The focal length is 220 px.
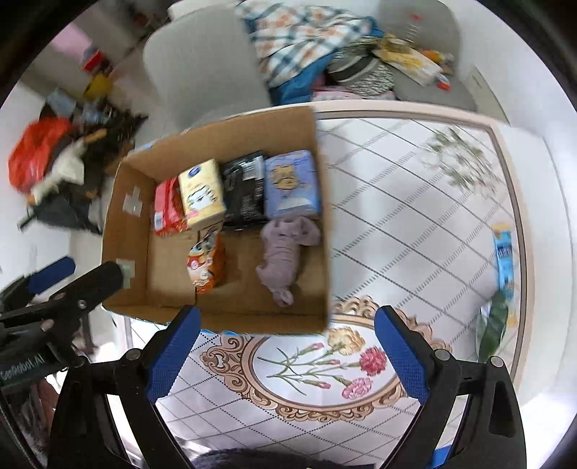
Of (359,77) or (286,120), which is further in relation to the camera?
(359,77)

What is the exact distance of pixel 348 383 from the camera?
268mm

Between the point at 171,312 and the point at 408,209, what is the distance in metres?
0.370

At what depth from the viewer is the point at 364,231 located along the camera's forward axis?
0.967 feet

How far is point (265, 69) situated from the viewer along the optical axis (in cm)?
59.3

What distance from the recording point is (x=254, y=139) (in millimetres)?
278

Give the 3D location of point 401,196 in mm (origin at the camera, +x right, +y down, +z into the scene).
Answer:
(168, -72, 290)

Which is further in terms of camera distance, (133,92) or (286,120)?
(133,92)

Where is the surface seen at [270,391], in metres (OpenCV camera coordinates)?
(-0.024, 0.220, 0.286)

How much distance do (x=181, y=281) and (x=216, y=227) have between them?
104mm

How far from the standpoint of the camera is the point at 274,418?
0.277 meters

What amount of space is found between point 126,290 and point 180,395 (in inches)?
8.52

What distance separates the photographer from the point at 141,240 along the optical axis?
1.104 ft

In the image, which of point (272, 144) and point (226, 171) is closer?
point (272, 144)

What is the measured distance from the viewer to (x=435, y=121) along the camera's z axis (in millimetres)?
292

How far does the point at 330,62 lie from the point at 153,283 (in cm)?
84.7

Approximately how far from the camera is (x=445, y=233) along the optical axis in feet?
0.884

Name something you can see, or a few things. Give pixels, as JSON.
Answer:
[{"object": "green packet", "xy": [493, 329]}, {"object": "blue packet", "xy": [504, 257]}]
